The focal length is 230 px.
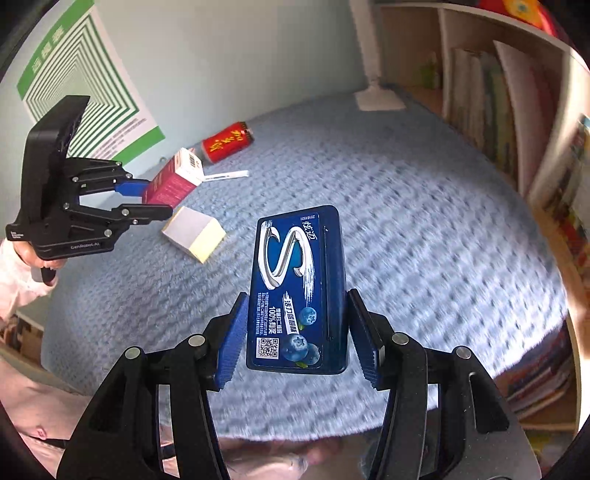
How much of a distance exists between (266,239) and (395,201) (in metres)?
0.222

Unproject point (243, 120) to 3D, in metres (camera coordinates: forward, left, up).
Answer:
(0.583, 0.158, 0.352)

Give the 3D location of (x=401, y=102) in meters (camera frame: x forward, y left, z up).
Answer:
(0.435, -0.254, 0.338)

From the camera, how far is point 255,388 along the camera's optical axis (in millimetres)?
198

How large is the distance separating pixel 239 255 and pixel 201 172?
0.485 ft

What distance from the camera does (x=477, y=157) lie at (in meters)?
0.282

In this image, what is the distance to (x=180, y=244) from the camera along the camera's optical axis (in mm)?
300

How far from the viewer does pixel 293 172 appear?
14.69 inches

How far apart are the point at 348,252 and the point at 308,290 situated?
0.545 ft

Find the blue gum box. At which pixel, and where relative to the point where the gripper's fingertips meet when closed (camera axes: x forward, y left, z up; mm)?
(299,288), offset (-23, 0, 14)

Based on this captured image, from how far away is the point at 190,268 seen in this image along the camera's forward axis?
1.034 ft

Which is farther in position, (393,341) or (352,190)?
(352,190)

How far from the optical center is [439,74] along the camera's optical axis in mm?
442

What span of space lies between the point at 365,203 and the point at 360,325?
0.234 m

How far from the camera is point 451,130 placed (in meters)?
0.337

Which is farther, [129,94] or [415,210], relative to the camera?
[129,94]

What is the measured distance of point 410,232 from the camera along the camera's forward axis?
0.251 m

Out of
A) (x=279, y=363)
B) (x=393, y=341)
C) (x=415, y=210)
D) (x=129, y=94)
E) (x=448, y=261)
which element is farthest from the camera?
(x=129, y=94)
